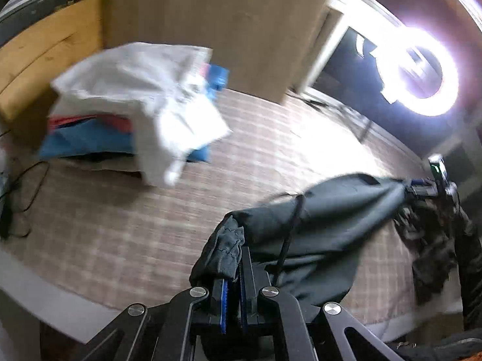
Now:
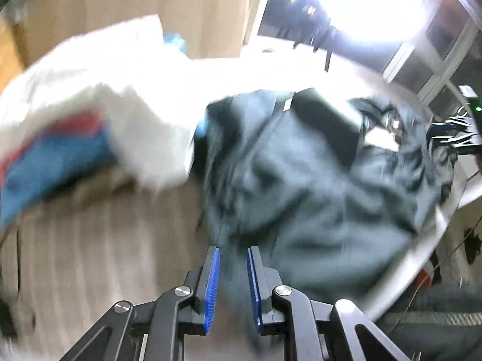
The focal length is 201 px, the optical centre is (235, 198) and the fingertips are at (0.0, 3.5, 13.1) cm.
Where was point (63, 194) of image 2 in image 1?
[93, 160]
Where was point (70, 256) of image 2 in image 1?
[77, 202]
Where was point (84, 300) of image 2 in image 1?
[72, 237]
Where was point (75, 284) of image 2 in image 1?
[70, 223]
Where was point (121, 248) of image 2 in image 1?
[116, 212]
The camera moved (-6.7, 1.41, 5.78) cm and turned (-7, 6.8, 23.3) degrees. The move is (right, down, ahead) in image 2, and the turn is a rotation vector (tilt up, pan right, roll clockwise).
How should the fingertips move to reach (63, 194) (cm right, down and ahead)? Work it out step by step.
Match in image 1: (93, 160)
Lens distortion: too large to triangulate
Depth by eye ~ 19.0 cm
Right of the camera ~ -22.2 cm
Down from the camera ~ -0.6 cm
From the fingertips = (right, down, depth) - fingertips = (-22.2, -0.6, 19.0) - (0.0, 3.5, 13.1) = (-22.2, -4.1, 5.9) cm
Would the fingertips close on that exact spot? no
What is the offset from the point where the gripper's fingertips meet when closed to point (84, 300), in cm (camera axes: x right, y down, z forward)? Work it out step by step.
Match in image 1: (72, 237)
Lens distortion: too large to triangulate
Depth by eye ~ 14.8 cm
Right of the camera ~ -16.0 cm
Down from the camera ~ 10.8 cm
From the fingertips = (right, down, depth) - fingertips = (-16.0, 10.8, 14.8) - (0.0, 3.5, 13.1) = (-16.0, 7.3, 1.7) cm
Would the fingertips close on that exact spot? no
